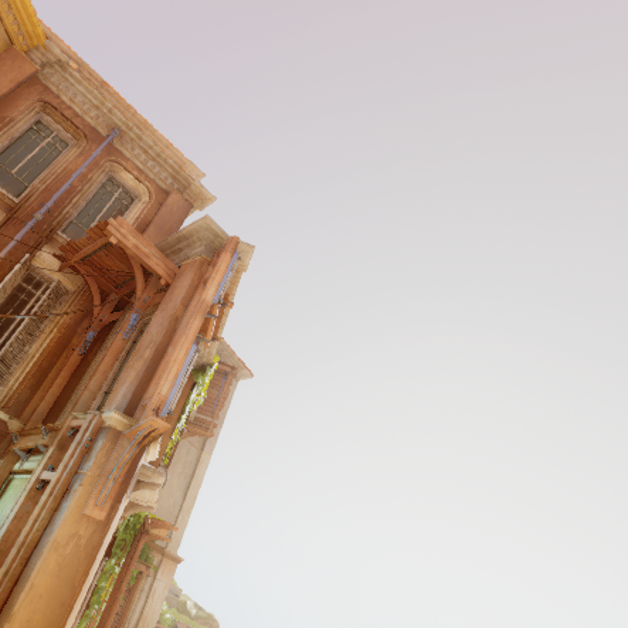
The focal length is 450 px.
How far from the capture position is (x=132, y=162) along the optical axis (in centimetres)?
1273

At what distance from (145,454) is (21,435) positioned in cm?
288

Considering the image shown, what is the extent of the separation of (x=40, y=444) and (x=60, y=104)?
360 inches

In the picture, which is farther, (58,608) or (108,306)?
(108,306)

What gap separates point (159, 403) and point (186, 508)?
13.5m

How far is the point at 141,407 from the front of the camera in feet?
24.2

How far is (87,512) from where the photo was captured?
6387 millimetres

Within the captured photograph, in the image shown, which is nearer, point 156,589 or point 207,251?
point 207,251

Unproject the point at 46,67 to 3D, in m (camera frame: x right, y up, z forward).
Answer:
(-7.40, 6.73, 11.22)

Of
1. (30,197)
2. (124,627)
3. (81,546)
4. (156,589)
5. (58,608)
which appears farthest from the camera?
(156,589)

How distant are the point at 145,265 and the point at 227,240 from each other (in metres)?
1.92

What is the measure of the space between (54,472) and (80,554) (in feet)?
4.03

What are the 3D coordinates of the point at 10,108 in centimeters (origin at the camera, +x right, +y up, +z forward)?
(-771, 517, 1033)

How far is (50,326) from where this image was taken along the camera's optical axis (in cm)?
996

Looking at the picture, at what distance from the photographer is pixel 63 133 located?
456 inches

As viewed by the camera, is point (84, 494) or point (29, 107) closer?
point (84, 494)

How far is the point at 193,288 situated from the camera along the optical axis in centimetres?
913

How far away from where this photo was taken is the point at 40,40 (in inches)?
426

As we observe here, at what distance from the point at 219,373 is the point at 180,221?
28.9 ft

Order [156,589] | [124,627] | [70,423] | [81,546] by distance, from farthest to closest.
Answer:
[156,589], [124,627], [70,423], [81,546]

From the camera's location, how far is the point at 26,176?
10.6m

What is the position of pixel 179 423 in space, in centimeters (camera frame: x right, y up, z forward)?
(-418, -319, 1341)

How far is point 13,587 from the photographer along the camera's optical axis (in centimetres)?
581
